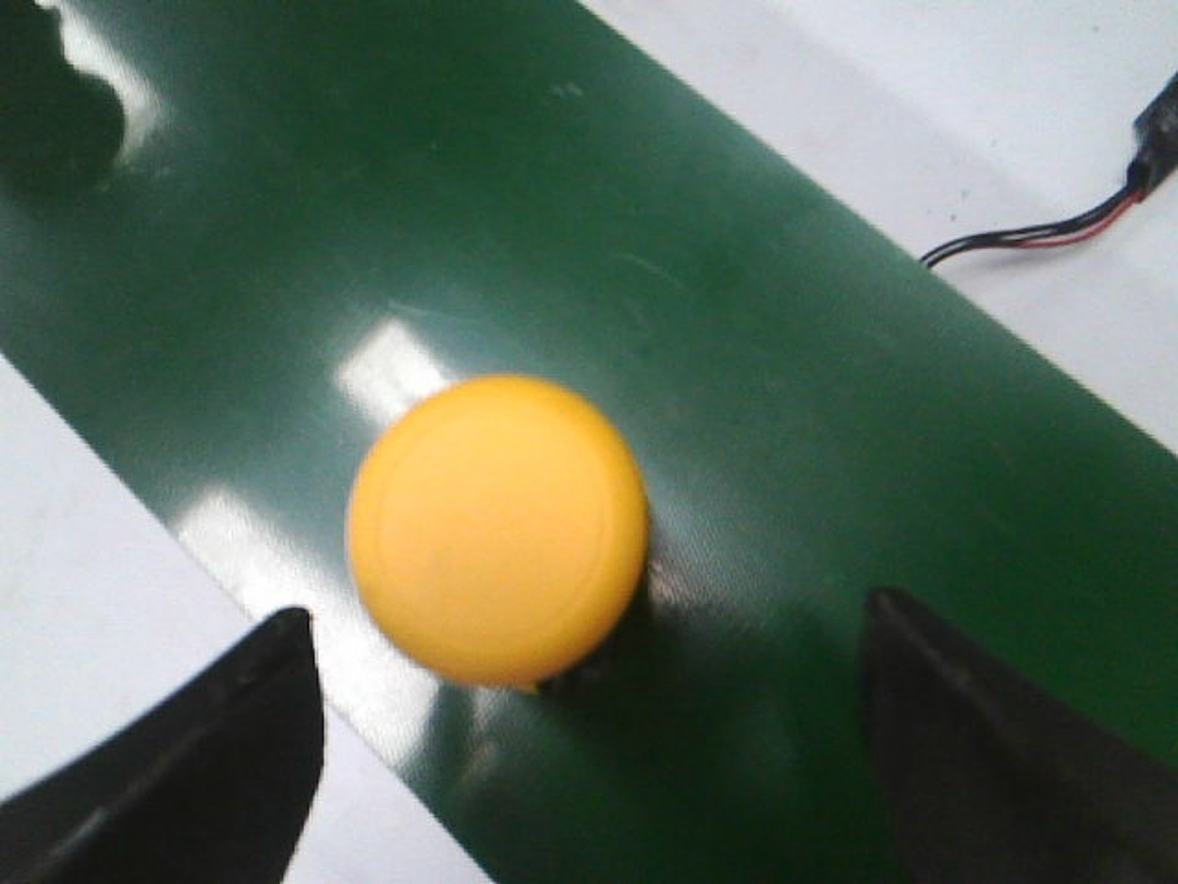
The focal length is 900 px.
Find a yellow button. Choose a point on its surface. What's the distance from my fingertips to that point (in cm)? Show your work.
Where the fingertips would meet: at (606, 669), depth ≈ 11.7 cm
Yellow button: at (497, 520), depth ≈ 11.6 cm
Ahead = object depth - fingertip depth = 11.6 - 11.7 = -0.1 cm
Right of the fingertips ≈ -1.4 cm
Down from the fingertips ≈ -1.9 cm
Straight-line distance = √(ahead² + right² + down²) = √((-0.1)² + (-1.4)² + (-1.9)²) = 2.4 cm
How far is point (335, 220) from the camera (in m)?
0.20
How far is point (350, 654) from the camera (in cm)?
18.2
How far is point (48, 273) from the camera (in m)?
0.21
